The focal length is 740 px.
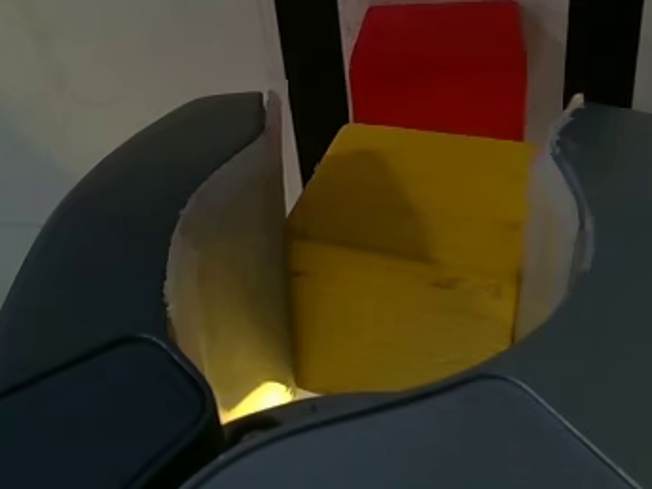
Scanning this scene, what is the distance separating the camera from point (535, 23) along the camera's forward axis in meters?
0.197

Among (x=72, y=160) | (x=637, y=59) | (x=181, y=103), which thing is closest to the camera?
(x=637, y=59)

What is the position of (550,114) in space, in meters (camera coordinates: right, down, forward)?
(0.064, -0.037, 0.213)

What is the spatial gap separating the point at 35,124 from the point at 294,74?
9.4 cm

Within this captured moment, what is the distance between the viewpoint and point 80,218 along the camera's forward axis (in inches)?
3.61

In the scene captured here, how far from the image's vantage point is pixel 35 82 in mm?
234

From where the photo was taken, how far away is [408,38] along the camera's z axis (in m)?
0.181

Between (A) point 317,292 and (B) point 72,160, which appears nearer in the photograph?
(A) point 317,292

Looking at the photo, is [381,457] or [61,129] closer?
[381,457]

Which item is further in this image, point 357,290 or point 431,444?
point 357,290

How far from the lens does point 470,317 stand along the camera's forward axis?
115 mm

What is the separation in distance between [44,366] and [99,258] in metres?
0.015

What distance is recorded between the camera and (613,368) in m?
0.069

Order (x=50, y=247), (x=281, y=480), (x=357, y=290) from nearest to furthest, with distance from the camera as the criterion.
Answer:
(x=281, y=480), (x=50, y=247), (x=357, y=290)

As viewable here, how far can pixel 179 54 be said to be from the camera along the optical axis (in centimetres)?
21.9

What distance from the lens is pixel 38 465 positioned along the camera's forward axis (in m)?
0.068

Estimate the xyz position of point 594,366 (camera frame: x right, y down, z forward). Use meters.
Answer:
(0.024, 0.011, 0.069)

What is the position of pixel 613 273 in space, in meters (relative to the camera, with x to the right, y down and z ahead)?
(0.029, 0.003, 0.077)

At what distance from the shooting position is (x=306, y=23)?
0.207 meters

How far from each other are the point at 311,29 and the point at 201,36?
34 millimetres

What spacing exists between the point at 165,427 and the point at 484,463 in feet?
0.094
